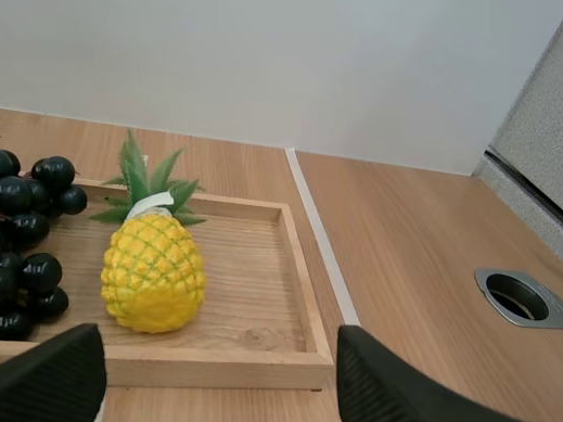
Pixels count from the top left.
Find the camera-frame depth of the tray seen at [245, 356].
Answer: 227 millimeters
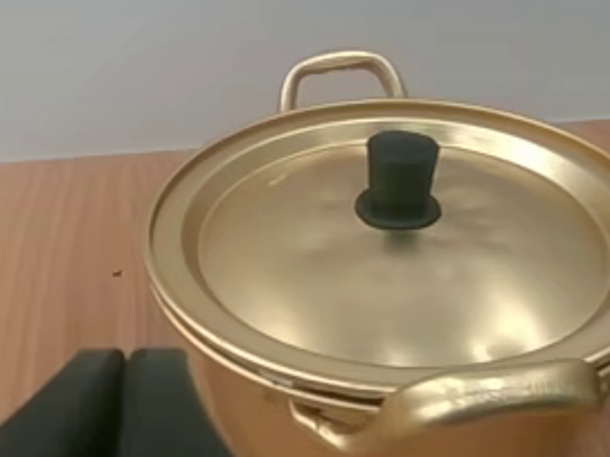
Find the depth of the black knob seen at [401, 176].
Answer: 280 millimeters
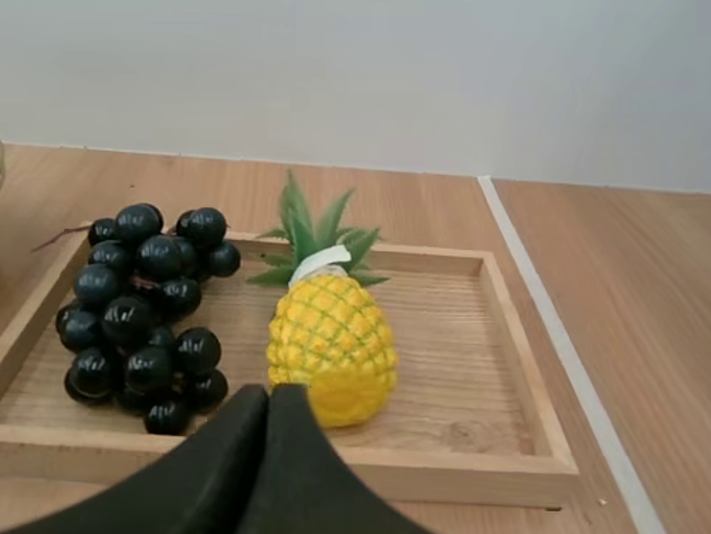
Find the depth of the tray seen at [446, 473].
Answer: 228 millimeters
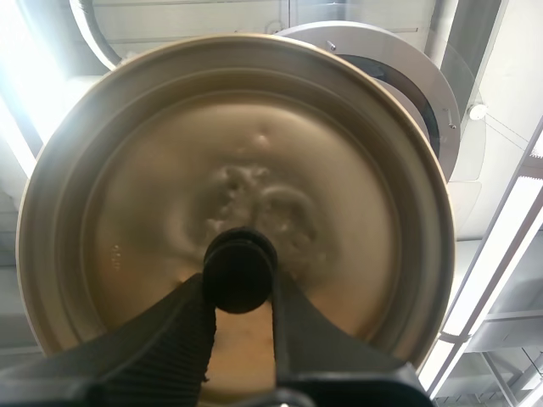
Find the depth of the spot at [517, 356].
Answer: 3116 millimeters
